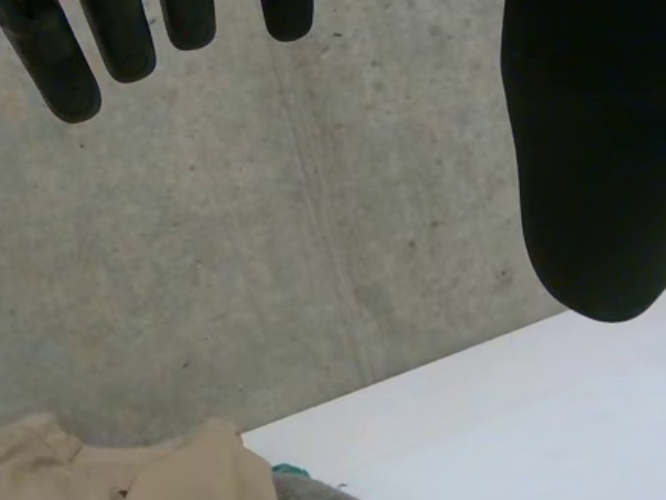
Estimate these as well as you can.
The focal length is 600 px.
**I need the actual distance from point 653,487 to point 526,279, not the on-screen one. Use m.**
about 0.394 metres

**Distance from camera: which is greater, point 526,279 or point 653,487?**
point 526,279

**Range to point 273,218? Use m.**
about 0.709 metres

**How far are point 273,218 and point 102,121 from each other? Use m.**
about 0.223 metres

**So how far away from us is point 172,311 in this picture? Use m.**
about 0.686 metres

